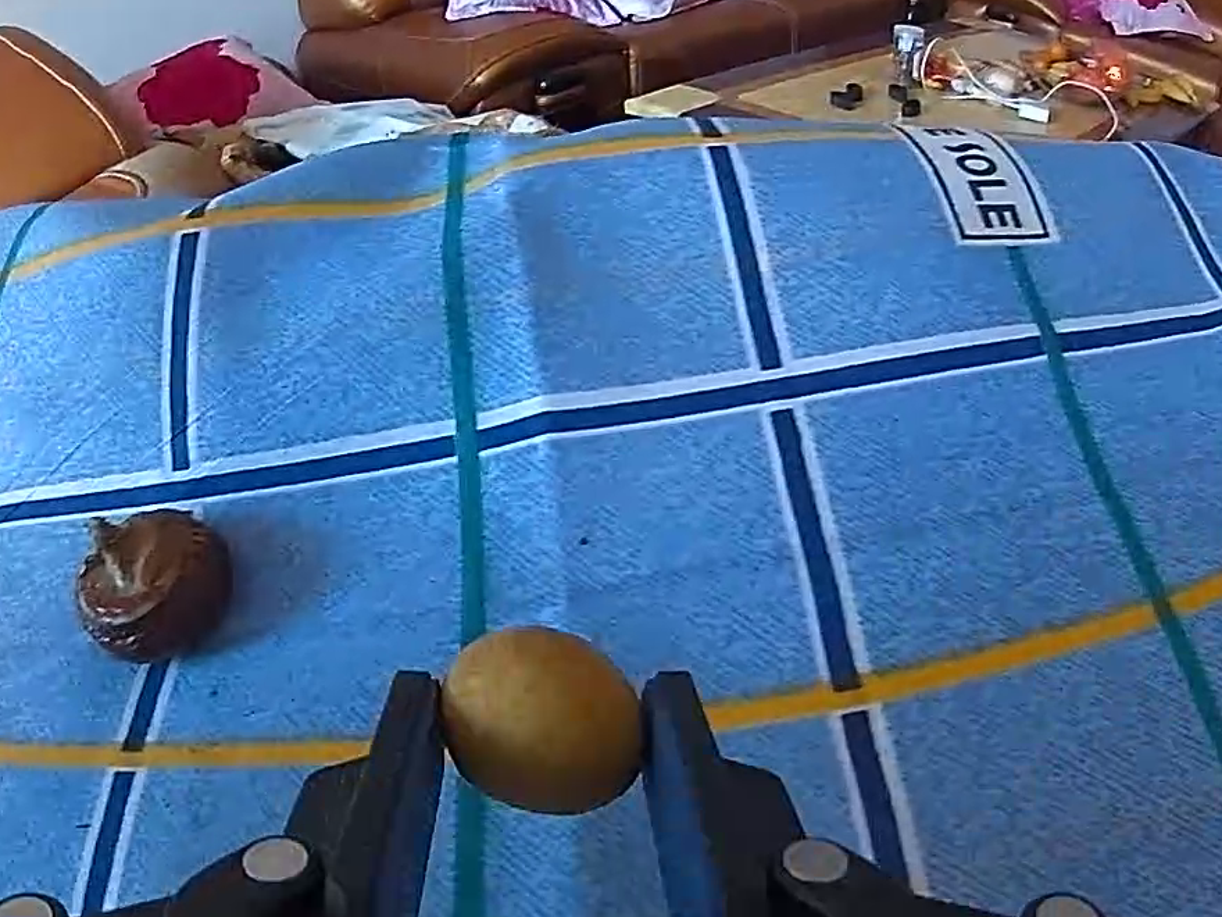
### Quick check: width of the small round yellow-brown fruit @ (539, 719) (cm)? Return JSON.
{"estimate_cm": 2.6}

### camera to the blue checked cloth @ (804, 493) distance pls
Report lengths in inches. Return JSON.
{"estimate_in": 7.5}

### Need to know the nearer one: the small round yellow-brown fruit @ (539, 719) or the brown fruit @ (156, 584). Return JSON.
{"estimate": "small round yellow-brown fruit"}

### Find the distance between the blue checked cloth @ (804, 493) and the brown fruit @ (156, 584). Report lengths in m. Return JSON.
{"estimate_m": 0.152}

